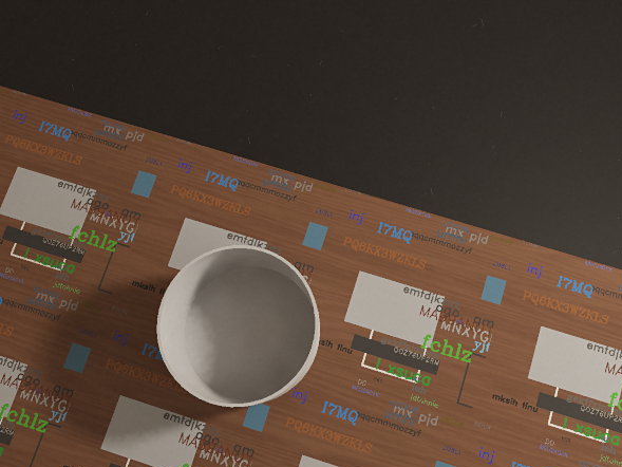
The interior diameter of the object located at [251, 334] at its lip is 11.9 cm.
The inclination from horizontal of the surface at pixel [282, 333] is 0 deg.
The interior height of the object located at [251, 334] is 7.0 cm.
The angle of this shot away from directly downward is 14 deg.
